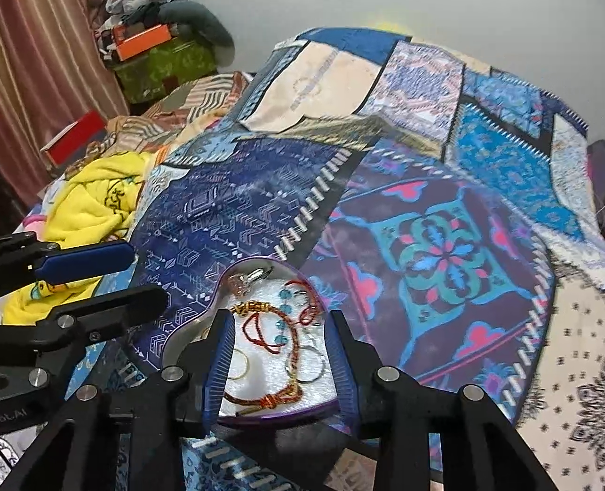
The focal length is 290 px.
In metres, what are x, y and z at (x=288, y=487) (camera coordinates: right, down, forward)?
(-0.004, 0.135, 0.120)

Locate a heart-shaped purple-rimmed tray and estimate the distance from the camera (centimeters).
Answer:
(268, 364), 14.8 centimeters

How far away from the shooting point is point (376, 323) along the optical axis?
18.3cm

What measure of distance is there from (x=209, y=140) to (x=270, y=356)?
0.318 m

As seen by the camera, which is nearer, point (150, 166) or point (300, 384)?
point (300, 384)

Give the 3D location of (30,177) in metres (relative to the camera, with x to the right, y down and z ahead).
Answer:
(-1.497, -0.390, 1.046)

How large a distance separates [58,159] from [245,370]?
1186mm

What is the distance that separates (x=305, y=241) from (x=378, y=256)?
56 millimetres

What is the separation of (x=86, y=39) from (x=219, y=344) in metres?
1.981

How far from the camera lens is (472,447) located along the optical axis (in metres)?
0.048

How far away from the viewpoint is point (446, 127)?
43.3cm

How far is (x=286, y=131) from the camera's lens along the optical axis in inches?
16.46

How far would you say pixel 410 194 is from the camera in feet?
0.728

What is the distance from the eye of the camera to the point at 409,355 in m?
0.169

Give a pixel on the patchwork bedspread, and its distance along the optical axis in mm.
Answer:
(426, 243), 199 mm

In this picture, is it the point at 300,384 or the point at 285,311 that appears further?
the point at 285,311

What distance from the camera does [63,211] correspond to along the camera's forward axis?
0.381 m

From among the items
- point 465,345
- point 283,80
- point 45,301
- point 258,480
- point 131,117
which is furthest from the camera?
point 131,117

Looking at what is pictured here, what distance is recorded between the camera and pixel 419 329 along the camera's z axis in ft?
0.577
